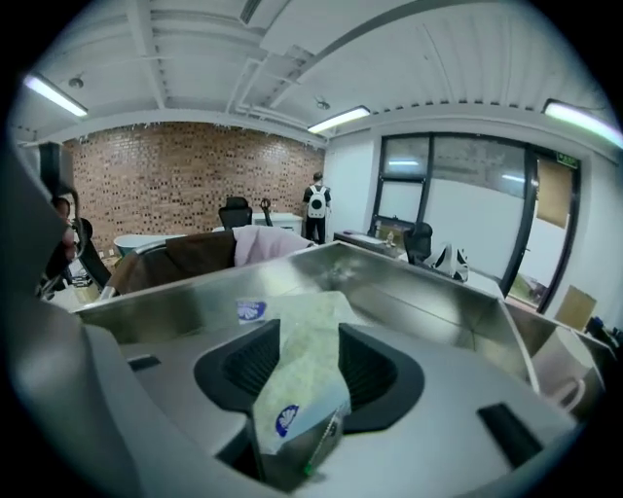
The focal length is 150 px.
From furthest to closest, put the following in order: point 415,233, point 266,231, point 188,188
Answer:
1. point 188,188
2. point 415,233
3. point 266,231

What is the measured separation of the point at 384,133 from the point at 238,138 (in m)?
2.882

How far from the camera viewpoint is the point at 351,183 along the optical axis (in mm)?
2922

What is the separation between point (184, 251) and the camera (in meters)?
0.360

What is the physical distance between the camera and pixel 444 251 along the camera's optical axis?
1177 mm

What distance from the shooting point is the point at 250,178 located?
8.953ft

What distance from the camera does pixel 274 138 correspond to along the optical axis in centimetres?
265.4

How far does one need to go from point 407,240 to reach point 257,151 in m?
3.061

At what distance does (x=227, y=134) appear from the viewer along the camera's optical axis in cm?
212.5

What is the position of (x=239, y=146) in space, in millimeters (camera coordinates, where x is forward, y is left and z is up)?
(2350, 1366, 1966)

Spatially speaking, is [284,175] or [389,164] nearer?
[389,164]

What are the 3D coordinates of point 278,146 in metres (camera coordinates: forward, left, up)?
(2.775, 0.687, 2.199)

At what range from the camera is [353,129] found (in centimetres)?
249.2

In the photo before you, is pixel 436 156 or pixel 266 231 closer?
pixel 266 231

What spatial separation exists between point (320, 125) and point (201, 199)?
8.302 feet

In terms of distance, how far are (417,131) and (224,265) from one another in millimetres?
3389

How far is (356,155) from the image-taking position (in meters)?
2.688
